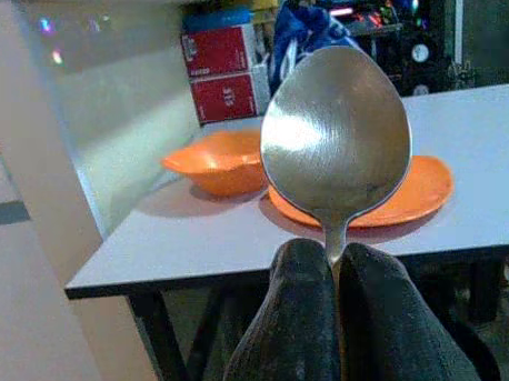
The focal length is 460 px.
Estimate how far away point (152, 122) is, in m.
0.835
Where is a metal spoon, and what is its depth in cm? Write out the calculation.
Location: (335, 142)
Edges: (276, 191), (397, 93)
Span in the image = sqrt((397 - 276)^2 + (191 - 93)^2) = 156 px
Actual span: about 4.4 cm
Depth = focal length * actual span / span in the image = 460 * 4.4 / 156 = 13.0 cm
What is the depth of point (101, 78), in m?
0.668
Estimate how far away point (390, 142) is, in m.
0.125
